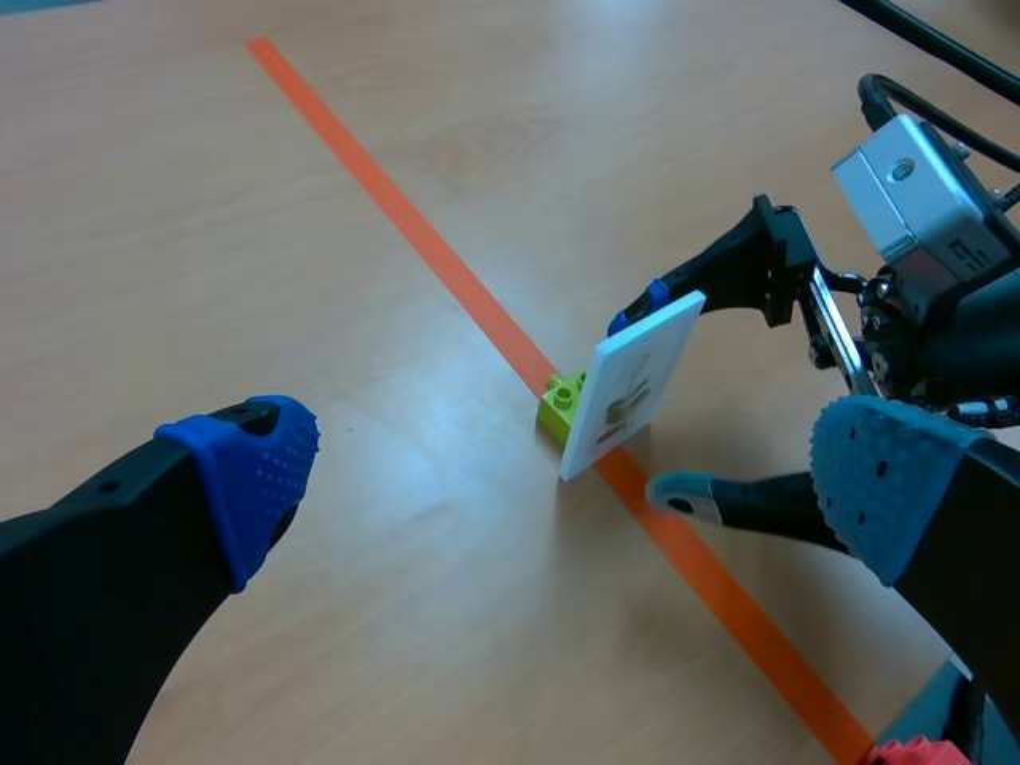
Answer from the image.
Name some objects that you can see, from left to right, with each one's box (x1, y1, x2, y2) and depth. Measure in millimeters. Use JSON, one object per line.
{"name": "lime green toy block", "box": [537, 371, 586, 445], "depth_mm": 298}
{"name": "white square card", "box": [559, 292, 706, 480], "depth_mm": 247}

